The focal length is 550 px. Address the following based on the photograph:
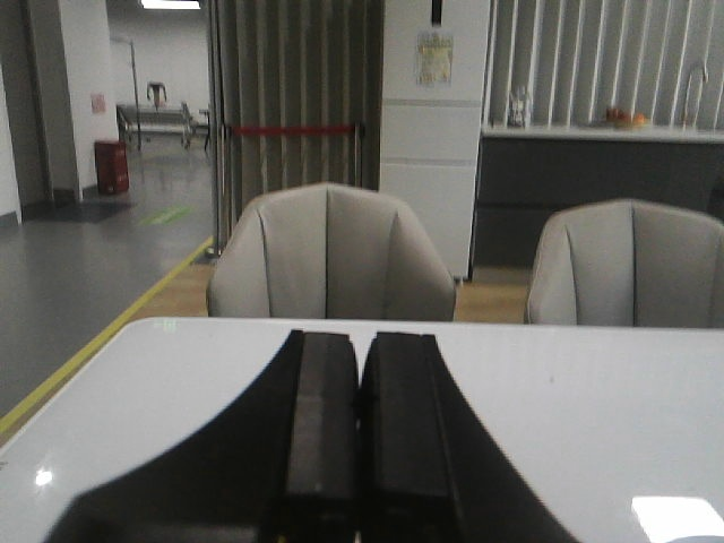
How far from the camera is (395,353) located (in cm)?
10.4

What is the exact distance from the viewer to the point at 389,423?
0.274 ft

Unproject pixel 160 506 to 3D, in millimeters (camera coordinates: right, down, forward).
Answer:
(-23, 29, 63)

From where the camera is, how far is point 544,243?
1070 millimetres

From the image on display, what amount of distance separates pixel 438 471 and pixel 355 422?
0.056 feet

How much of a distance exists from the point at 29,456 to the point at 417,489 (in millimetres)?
614

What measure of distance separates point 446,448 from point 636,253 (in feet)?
3.743

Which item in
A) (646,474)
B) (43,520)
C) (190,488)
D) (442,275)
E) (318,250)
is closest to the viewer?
(190,488)

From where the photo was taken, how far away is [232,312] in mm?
1031

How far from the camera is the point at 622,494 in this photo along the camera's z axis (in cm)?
52.0

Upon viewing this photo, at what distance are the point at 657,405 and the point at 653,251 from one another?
1.607 ft

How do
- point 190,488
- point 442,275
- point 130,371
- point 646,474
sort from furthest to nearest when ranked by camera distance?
point 442,275 > point 130,371 > point 646,474 > point 190,488

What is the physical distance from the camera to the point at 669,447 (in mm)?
593

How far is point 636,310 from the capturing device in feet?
3.564

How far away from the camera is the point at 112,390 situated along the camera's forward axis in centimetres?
67.8

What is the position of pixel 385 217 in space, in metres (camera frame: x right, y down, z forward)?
(0.046, -0.060, 1.153)

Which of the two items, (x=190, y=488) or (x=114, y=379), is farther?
(x=114, y=379)

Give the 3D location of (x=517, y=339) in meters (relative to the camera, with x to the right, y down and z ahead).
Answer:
(0.236, 0.143, 0.850)

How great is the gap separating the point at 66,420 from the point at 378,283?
65.1cm

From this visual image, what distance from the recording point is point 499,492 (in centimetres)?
7.2

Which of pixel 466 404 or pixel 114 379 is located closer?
pixel 466 404

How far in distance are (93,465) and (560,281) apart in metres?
0.812

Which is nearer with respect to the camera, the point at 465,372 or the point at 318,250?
the point at 465,372
